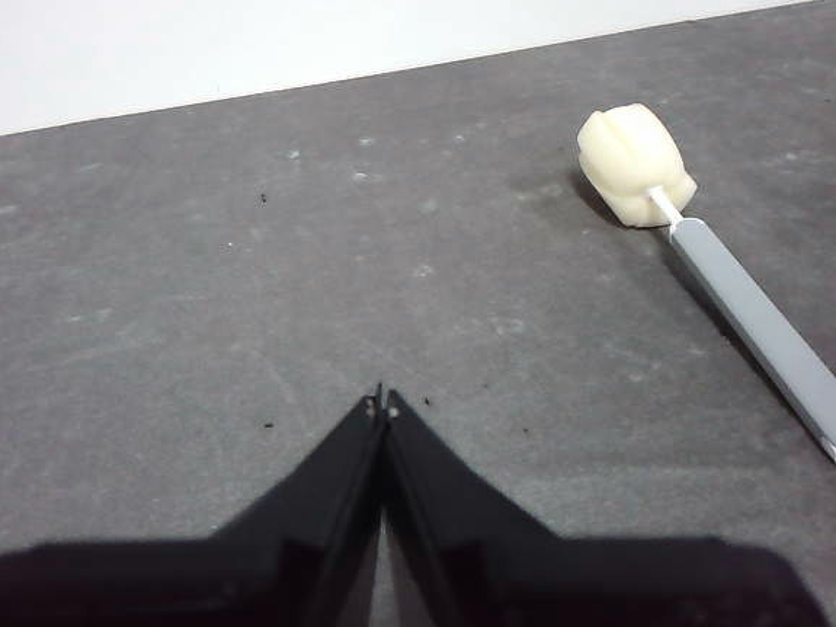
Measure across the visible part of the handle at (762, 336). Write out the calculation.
True size ≈ 1.9 cm
Endpoints: (749, 347), (785, 320)
Size in the image = √((785 − 749)² + (347 − 320)²) = 45 px
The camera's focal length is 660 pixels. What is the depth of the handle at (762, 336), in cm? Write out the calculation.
Depth = focal length × true size / size in the image = 660 × 1.9 / 45 = 27.9 cm
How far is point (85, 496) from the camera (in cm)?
27.3
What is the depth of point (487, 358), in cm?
31.8
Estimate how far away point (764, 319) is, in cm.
29.5
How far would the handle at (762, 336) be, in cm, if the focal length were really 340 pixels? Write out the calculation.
Depth = focal length × true size / size in the image = 340 × 1.9 / 45 = 14.4 cm
